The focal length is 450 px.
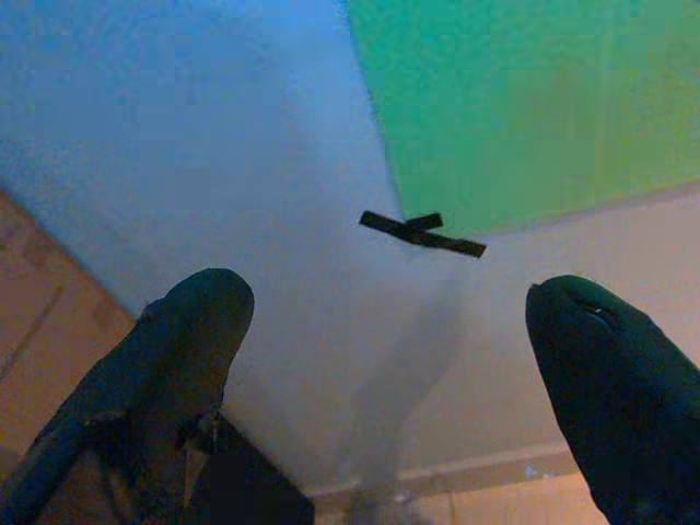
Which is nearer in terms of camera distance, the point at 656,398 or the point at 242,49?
the point at 656,398

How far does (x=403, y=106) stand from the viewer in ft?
1.125

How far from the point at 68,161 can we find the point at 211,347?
0.364m

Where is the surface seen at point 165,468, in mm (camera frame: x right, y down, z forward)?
(-28, 31, 66)

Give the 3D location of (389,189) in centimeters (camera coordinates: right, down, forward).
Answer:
(3.2, -6.4, 39.5)

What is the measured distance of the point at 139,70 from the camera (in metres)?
0.318

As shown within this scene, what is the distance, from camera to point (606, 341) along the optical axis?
0.074m

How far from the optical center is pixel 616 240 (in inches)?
17.74

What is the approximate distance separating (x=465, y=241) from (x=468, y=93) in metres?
0.151

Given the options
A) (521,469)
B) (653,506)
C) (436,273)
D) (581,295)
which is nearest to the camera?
(653,506)

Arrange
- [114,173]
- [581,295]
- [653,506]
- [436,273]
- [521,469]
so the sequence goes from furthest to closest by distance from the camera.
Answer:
1. [521,469]
2. [436,273]
3. [114,173]
4. [581,295]
5. [653,506]

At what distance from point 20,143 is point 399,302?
37.5cm

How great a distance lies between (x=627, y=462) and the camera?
67mm

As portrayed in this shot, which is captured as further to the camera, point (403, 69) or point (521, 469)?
point (521, 469)

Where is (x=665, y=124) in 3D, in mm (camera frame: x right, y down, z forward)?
(256, -113, 364)

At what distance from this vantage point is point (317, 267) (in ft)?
1.490

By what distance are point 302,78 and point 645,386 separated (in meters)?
0.313

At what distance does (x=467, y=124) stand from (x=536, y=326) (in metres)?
0.294

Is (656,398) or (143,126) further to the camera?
(143,126)

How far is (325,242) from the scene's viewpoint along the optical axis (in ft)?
1.417

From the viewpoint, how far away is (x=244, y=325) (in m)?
0.099

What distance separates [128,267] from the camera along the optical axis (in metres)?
0.441

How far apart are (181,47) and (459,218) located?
0.270 metres
